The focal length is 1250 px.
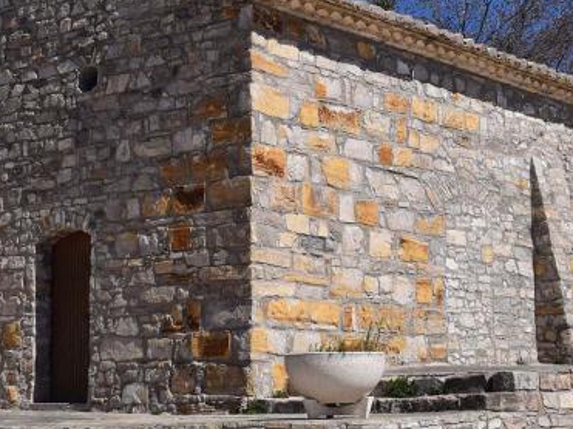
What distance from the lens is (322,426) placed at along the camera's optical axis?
28.0ft

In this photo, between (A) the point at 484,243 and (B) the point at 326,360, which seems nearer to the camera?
(B) the point at 326,360

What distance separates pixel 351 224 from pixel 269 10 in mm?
2386

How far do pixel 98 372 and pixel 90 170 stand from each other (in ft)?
7.11

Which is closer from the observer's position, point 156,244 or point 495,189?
point 156,244

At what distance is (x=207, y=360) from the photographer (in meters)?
12.2

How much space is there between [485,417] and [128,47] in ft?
19.4

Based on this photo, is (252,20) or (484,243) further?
(484,243)

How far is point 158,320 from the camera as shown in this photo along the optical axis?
12.7m

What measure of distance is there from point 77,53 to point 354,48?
3107mm

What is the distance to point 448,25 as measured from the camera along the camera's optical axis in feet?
88.6

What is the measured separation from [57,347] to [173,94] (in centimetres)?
322

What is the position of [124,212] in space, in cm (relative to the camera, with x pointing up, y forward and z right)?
(3, 1313, -170)

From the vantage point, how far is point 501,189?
1534cm

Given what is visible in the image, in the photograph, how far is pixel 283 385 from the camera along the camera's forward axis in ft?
39.7

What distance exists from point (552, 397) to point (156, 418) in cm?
330

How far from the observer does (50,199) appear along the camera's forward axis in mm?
13884

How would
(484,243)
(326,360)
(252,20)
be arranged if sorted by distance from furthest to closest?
(484,243) > (252,20) > (326,360)

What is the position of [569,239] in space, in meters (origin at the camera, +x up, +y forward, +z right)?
(-0.33, 16.23, 3.66)

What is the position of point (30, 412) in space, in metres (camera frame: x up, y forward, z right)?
(-2.02, 12.86, -2.61)

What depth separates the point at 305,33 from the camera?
12.8 meters

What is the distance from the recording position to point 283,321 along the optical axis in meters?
12.2

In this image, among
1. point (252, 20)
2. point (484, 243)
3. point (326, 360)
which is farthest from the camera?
point (484, 243)
